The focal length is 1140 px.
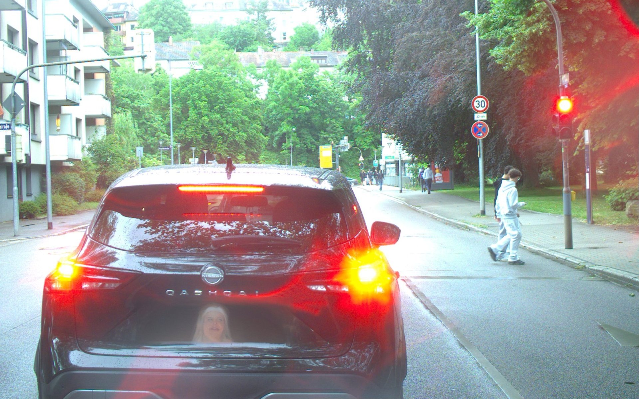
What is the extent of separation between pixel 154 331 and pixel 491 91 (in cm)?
4303

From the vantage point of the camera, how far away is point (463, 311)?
13322mm

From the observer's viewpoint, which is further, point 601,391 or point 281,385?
point 601,391

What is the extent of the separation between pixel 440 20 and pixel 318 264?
53.5 metres

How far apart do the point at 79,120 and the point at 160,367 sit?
168ft

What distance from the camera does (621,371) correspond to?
932 centimetres

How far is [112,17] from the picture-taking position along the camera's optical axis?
7143cm

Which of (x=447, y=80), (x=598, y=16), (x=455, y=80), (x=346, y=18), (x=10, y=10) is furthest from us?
(x=346, y=18)

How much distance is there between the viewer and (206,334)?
16.8ft

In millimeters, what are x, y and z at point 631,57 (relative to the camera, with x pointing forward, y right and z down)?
(34097, 9379, -4110)

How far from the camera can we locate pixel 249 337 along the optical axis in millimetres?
5108

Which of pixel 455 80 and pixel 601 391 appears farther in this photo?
pixel 455 80

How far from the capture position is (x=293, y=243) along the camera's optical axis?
5.16 metres

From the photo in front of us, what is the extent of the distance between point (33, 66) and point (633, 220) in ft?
76.4

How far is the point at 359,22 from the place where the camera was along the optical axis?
6310cm

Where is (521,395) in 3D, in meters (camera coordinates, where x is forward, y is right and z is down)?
(8.25, 1.47, 1.44)

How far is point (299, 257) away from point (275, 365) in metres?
0.51

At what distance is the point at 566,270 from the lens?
19.6 metres

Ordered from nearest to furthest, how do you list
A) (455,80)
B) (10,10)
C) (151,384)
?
(151,384)
(10,10)
(455,80)

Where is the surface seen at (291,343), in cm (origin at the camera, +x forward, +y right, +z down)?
(509, -12, 66)

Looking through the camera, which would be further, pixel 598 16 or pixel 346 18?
pixel 346 18

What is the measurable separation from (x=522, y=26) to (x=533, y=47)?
233cm

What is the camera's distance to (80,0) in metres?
54.9
